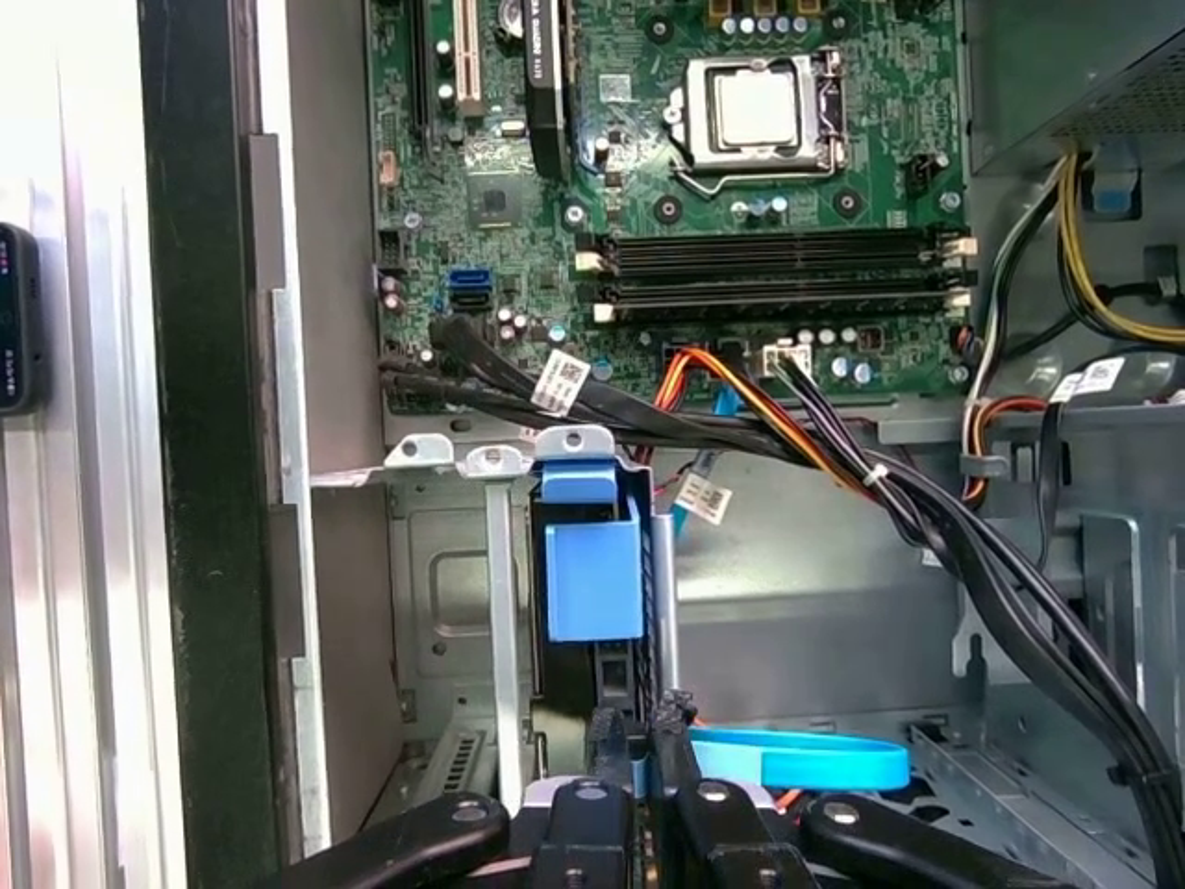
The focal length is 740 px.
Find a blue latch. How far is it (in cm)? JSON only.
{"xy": [804, 760], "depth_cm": 15.8}
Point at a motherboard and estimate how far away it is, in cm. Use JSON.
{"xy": [619, 180], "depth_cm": 29.8}
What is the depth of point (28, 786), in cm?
31.4
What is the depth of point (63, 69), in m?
0.31
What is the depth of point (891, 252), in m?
0.30
